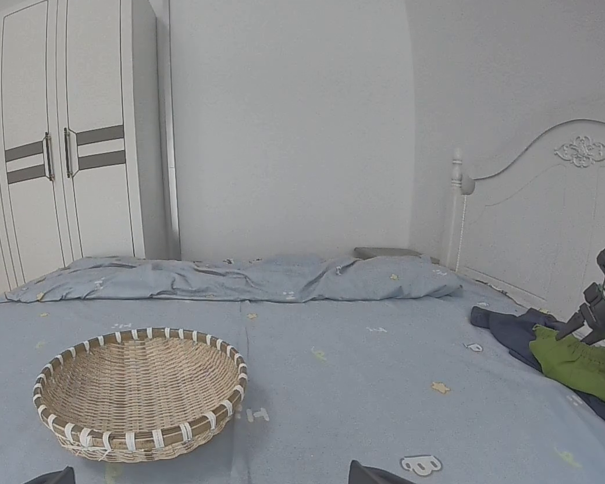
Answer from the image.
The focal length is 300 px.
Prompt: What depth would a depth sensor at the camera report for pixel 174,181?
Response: Roughly 175.8cm.

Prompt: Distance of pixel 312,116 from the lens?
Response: It's 192.4cm away.

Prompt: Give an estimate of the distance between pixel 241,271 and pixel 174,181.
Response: Straight line: 111.6cm.

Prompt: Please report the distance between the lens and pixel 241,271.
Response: Its depth is about 92.7cm.

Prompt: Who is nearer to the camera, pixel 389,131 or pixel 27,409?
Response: Pixel 27,409, it seems.

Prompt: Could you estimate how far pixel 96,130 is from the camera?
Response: About 118.7cm.

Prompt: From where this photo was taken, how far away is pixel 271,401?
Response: Looks like 40.0cm.

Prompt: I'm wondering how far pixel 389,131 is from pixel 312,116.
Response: Roughly 51.0cm.

